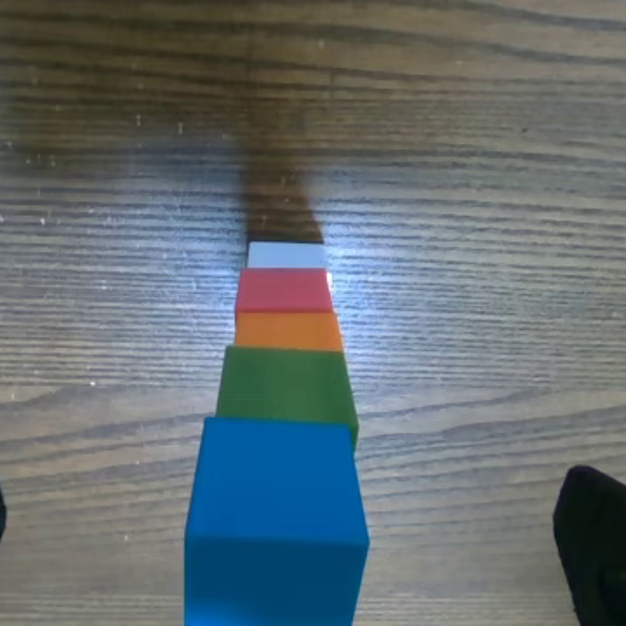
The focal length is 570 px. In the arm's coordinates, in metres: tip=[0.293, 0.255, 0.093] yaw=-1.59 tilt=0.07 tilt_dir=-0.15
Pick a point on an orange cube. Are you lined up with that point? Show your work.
Orange cube: at (296, 331)
Spot straight below the gripper: (279, 277)
Error right in the picture ≈ 0.004 m
Error up in the picture ≈ 0.009 m (measured parallel to the ground, though from here the point appears below the landing spot)
Picture right, in the arm's axes = (cos(yaw), sin(yaw)) = (cos(-1.59), sin(-1.59)) = (-0.019, -1.000)
Picture up, in the arm's axes = (-sin(yaw), cos(yaw)) = (1.000, -0.019)
Move = error right × picture right + error up × picture up = 0.004 × (-0.019, -1.000) + 0.009 × (1.000, -0.019) = (0.009, -0.004) m
New position = tip + move = (0.293, 0.255) + (0.009, -0.004) = (0.302, 0.251) m
Distance to move = √(0.009² + (-0.004)²) = 0.010 m
Lined up (within 0.02 m)? 0.010 < 0.02, so yes
